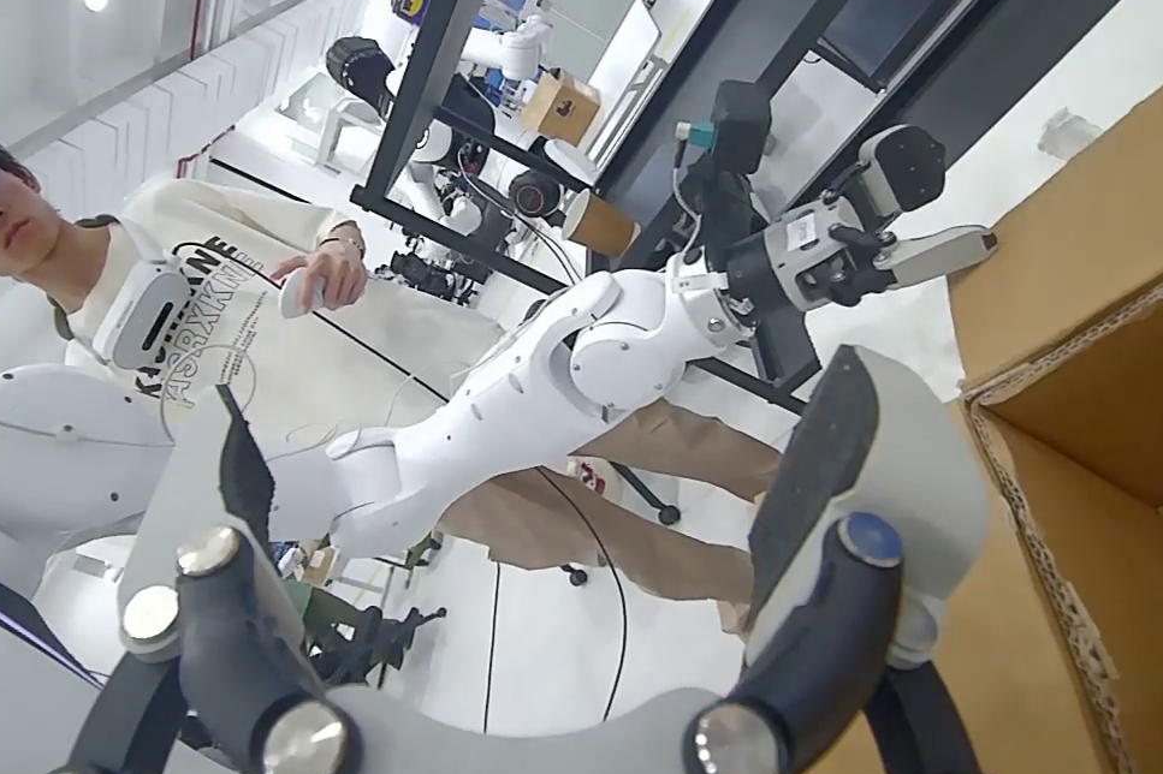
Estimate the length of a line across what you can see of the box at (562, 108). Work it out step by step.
Real size ≈ 18.2 cm
Edges: (533, 93), (591, 124)
Size in the image = √((591 − 533)² + (124 − 93)²) = 66 px
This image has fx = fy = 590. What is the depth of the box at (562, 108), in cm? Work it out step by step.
Depth = focal length × real size / size in the image = 590 × 18.2 / 66 = 162.7 cm
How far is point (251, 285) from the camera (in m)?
0.799
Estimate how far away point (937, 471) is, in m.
0.078
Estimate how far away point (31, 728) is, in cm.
27.3
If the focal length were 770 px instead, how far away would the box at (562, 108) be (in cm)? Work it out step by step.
Depth = focal length × real size / size in the image = 770 × 18.2 / 66 = 212.3 cm
